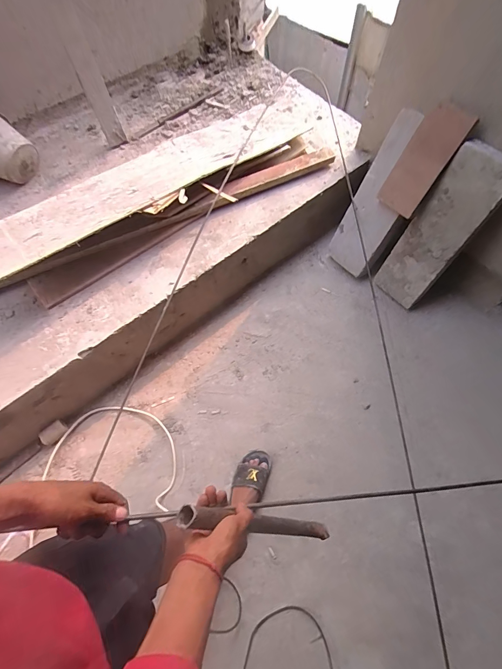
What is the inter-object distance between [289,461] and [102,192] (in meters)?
1.152

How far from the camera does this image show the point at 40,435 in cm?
117.1

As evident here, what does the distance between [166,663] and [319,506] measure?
0.871 m

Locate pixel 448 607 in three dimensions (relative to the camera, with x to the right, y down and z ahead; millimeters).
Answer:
(604, 836, 1029)

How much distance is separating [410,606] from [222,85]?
83.55 inches

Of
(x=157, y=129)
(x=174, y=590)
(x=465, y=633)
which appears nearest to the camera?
(x=174, y=590)

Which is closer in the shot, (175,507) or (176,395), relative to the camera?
(175,507)

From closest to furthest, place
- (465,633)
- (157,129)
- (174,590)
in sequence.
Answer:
1. (174,590)
2. (465,633)
3. (157,129)

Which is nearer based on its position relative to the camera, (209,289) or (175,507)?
(175,507)

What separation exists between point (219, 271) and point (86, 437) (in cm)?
76.9

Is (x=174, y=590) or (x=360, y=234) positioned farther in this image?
(x=360, y=234)

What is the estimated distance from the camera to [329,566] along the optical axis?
42.07 inches

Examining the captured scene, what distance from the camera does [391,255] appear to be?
52.75 inches

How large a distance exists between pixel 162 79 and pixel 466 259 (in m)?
1.537

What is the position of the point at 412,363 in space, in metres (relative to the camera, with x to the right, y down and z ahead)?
(0.639, 0.115, 1.334)

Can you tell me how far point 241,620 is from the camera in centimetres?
100.2

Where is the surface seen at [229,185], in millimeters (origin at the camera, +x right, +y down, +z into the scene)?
(-79, -554, 1261)

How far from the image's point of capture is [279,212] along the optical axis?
4.283 feet

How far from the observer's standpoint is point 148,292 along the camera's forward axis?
3.833ft

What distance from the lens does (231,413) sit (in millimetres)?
1269

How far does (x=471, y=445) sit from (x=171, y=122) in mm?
1752

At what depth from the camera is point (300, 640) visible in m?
1.000

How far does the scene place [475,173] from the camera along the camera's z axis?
3.289 feet
